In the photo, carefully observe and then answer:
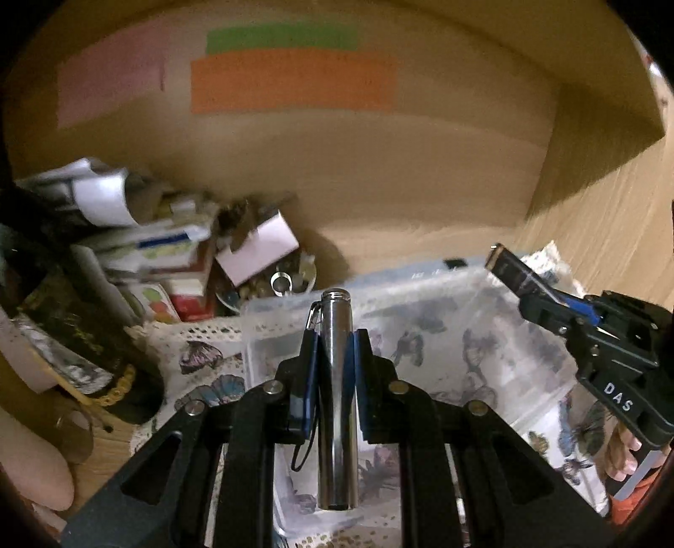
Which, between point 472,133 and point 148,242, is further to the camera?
point 472,133

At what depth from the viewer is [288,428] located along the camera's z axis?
0.062 meters

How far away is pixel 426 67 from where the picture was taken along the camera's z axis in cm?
20.5

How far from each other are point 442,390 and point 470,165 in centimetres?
28.5

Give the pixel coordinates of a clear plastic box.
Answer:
(442, 337)

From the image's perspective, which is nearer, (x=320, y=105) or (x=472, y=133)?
(x=320, y=105)

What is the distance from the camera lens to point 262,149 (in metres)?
0.231

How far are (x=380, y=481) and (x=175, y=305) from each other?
0.218 m

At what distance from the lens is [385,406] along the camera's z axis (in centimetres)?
6.9

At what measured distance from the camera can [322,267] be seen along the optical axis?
1.130 ft

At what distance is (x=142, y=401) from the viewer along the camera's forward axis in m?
0.153

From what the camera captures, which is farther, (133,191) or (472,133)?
(472,133)

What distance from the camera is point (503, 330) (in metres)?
0.264

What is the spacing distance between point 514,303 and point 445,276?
11.3cm

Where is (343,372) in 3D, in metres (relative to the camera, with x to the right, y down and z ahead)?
(0.002, 0.040, 0.097)

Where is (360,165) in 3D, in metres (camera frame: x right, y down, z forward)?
(0.025, -0.118, 0.270)

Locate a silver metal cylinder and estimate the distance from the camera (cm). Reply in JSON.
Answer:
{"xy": [337, 400], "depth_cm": 9.0}

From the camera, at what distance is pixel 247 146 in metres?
0.224

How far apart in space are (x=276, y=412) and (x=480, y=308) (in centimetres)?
30.0
